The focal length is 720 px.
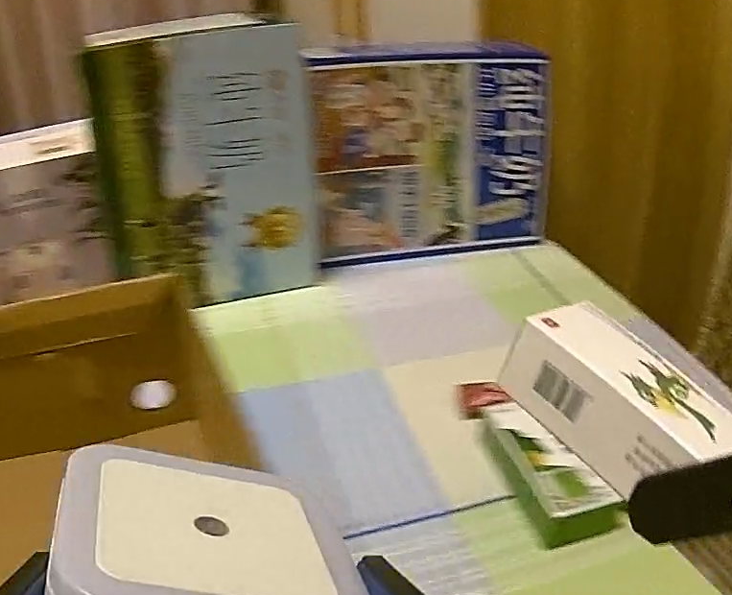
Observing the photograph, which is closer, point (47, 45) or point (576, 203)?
point (576, 203)

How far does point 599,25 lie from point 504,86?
25.0 centimetres

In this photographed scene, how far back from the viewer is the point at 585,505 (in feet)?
1.42

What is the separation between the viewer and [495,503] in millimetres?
474

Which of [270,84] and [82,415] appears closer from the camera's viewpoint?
[82,415]

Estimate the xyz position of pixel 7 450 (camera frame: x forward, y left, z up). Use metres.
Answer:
(0.484, 0.270, -0.113)

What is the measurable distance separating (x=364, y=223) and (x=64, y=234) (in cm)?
31.5

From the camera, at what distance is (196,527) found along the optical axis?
132 millimetres

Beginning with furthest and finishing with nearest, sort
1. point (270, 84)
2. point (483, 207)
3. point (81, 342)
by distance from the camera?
point (483, 207), point (270, 84), point (81, 342)

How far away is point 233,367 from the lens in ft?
2.01

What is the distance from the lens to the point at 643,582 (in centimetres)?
40.9

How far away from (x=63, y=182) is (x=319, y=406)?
0.983 ft

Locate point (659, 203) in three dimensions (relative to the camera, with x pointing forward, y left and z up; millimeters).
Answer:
(1051, -464, 154)

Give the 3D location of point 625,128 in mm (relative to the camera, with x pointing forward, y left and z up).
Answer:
(961, -377, 246)

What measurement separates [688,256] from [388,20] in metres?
0.61

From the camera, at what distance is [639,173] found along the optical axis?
1.00 m

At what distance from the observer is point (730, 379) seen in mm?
1042

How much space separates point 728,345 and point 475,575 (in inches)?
32.27

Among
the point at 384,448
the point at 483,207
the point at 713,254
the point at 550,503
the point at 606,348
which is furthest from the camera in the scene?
the point at 713,254

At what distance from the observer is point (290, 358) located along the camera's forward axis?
0.63 m

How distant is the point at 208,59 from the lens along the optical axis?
0.60 m

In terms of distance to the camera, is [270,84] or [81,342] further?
[270,84]

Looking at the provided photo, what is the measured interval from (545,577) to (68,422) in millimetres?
356
